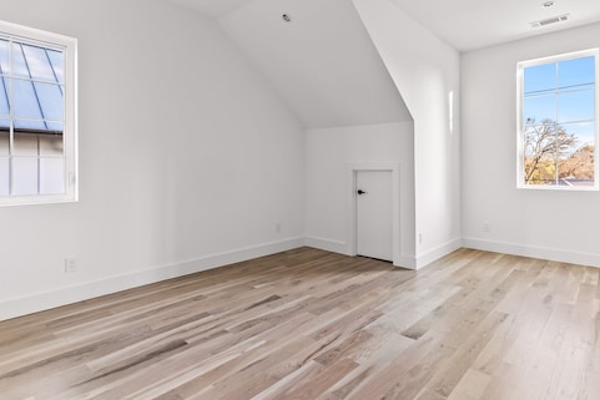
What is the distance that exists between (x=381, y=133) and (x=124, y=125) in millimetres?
2933

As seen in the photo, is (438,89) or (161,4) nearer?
(161,4)

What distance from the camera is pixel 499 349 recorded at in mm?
2440

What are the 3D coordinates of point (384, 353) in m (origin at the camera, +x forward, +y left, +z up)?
(2.40, -0.55, -0.98)

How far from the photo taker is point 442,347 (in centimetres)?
248

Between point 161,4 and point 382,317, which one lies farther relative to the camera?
point 161,4

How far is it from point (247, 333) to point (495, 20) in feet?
13.9

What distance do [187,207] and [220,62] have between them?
1754mm

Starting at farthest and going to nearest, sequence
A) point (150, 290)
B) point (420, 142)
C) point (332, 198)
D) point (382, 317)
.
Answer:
1. point (332, 198)
2. point (420, 142)
3. point (150, 290)
4. point (382, 317)

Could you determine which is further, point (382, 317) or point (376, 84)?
point (376, 84)

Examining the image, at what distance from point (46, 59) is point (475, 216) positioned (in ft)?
17.6

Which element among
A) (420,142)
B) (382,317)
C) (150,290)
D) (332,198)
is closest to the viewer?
(382,317)

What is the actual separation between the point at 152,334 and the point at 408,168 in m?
3.15

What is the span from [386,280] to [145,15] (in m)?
3.65

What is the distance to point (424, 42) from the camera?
172 inches

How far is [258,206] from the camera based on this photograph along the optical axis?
4856mm

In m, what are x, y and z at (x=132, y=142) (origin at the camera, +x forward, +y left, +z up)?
(3.60, 1.64, 0.57)

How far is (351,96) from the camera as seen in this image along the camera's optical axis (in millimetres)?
4380

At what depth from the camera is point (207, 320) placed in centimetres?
293

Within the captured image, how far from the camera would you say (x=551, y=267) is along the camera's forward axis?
14.1 feet

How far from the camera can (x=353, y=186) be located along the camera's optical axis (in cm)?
494

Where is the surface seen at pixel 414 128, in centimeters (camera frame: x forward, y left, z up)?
(422, -135, 84)

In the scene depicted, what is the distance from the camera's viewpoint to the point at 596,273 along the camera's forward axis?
405 centimetres
